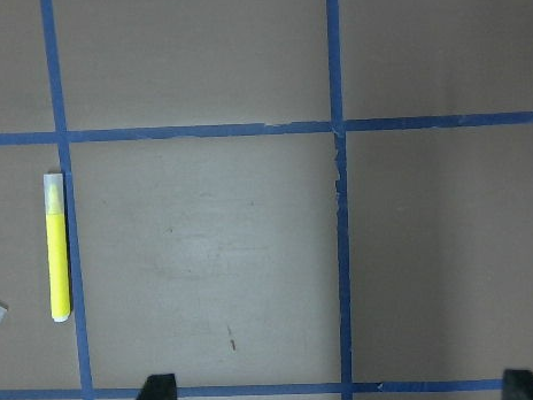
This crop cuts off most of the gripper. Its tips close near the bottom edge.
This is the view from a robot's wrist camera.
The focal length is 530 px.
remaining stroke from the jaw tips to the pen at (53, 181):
30 cm.
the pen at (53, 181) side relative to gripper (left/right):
Left.
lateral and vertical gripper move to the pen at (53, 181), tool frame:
22 cm to the left / 3 cm up.
